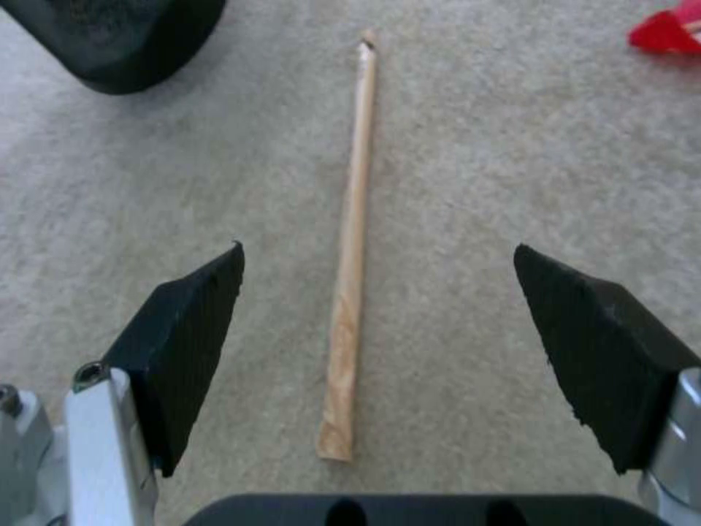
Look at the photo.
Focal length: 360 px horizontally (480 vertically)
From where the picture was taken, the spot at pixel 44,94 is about 39.4 centimetres away.
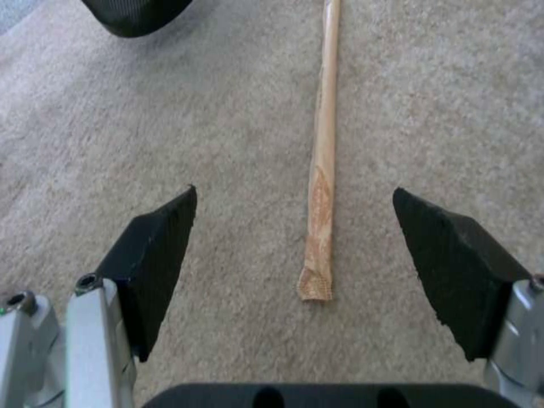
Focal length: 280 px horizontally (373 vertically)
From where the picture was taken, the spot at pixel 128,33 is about 31.8 centimetres away.
